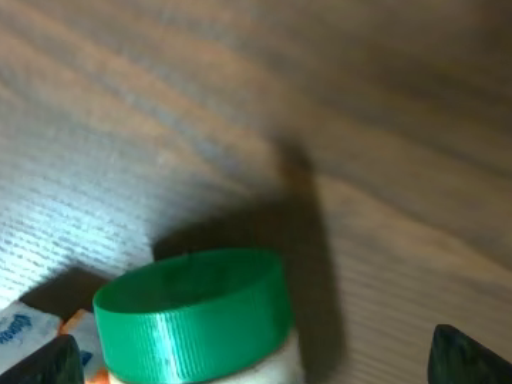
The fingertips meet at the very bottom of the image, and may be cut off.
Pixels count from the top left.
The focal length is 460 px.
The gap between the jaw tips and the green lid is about 0.036 meters.
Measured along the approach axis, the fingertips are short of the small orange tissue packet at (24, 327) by 0.069 meters.
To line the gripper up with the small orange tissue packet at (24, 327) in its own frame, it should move 0.086 meters to the left and 0.047 meters down.
